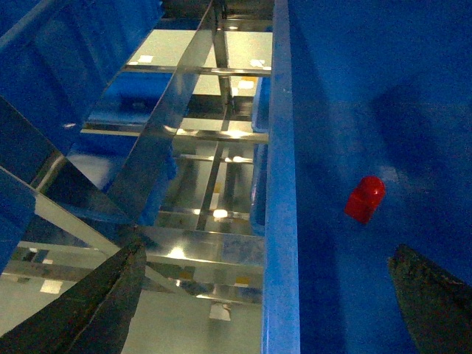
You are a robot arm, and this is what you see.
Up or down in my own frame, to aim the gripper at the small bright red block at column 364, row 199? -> down
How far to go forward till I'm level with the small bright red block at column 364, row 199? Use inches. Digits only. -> 8.0
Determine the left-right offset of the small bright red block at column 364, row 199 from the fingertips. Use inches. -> right 5.0
